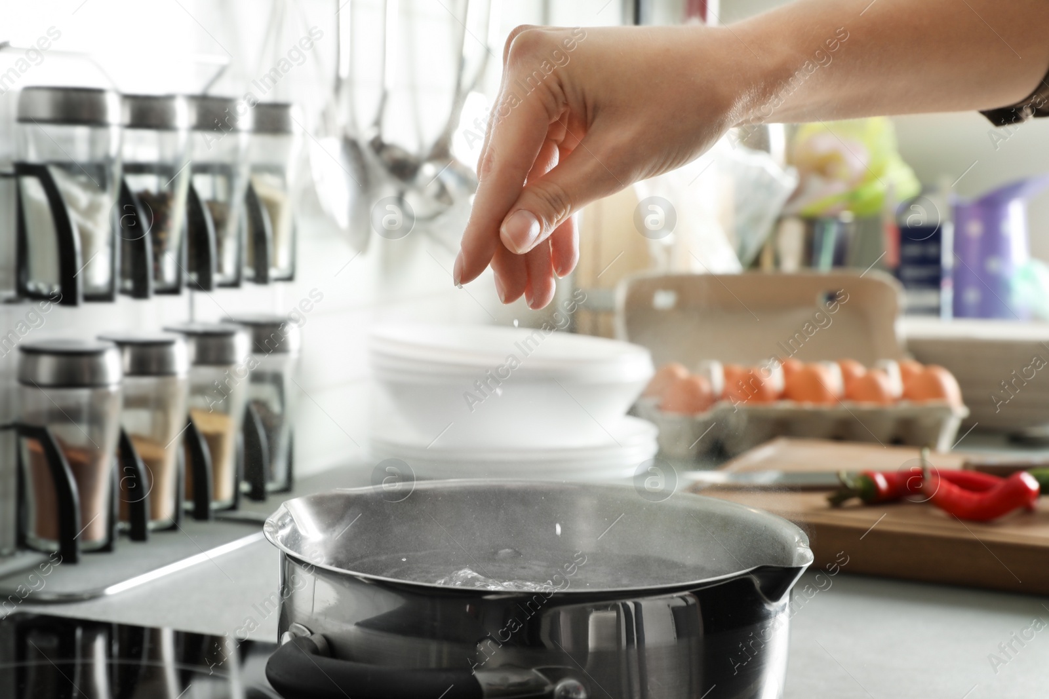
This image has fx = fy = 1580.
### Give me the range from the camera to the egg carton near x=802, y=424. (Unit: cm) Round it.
Approx. 137 cm

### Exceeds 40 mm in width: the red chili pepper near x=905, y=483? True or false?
False

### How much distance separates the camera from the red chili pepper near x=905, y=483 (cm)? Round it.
Approx. 102 cm

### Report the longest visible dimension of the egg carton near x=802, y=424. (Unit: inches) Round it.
Approx. 11 in

